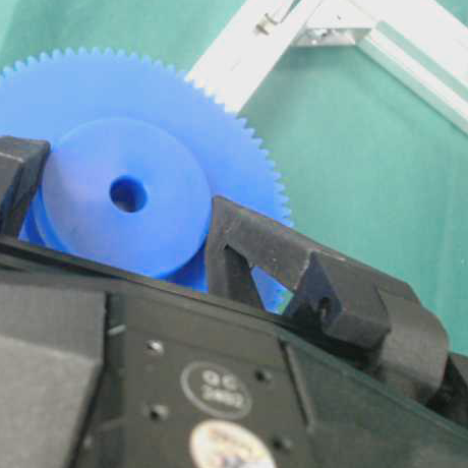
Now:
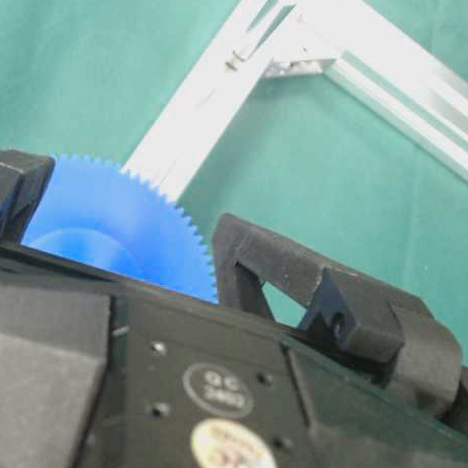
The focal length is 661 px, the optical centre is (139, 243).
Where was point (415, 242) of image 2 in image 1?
[453, 231]
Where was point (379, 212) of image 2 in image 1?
[414, 198]
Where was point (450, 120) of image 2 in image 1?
out of view
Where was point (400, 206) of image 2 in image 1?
[436, 192]
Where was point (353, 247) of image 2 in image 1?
[386, 236]
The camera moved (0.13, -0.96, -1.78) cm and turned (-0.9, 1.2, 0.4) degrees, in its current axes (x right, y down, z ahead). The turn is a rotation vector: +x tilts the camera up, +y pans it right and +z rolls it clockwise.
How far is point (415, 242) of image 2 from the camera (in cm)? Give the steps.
Same point in image 1: (453, 231)
Lens distortion: small
Without the rotation = (453, 231) rotated by (0.9, -1.2, -0.4) degrees = (436, 219)
Shift in y = 219 − 242 = -23 px
Pixels from centre = 219 − 243 = -24 px
Depth = (focal length × move down − pixels from centre × move ahead) / shift = (661 × (-0.96) − (-24) × (-1.78)) / (-23) = (-634.56 − 42.72) / (-23) = -677.28 / (-23) = 29.4 cm
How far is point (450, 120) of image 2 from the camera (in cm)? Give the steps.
Same point in image 1: out of view, so can't triangulate
Estimated depth ≈ 28.1 cm
